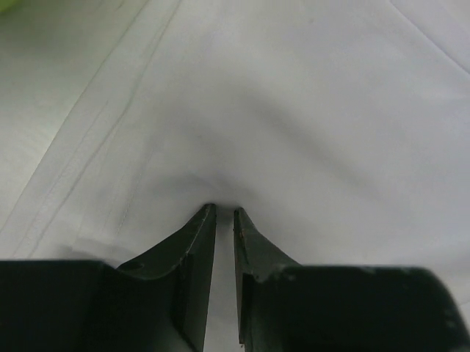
The side offset from the fingertips to the white cloth at (x=313, y=114) works out to 45 millimetres to the right.
From the viewpoint of this photo, the white cloth at (x=313, y=114) is 147 millimetres away.
